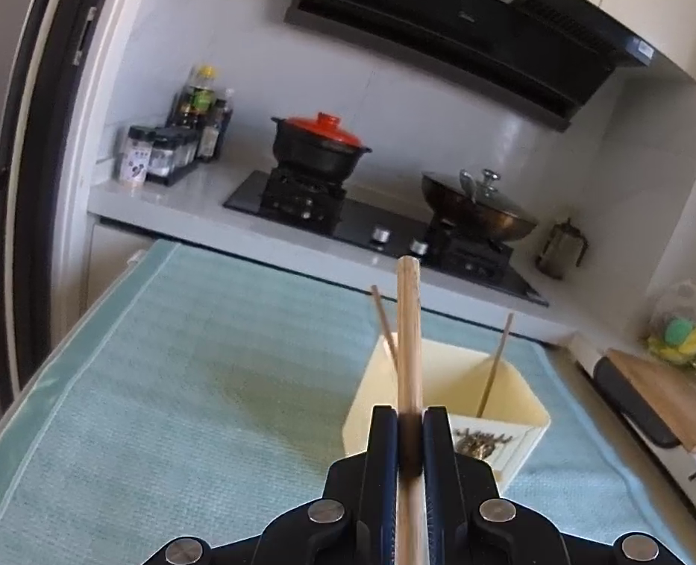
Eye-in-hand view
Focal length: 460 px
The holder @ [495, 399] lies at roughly 46.3 centimetres from the camera.
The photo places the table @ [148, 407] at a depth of 41.4 centimetres.
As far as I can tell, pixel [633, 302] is 101.5 centimetres from the camera.
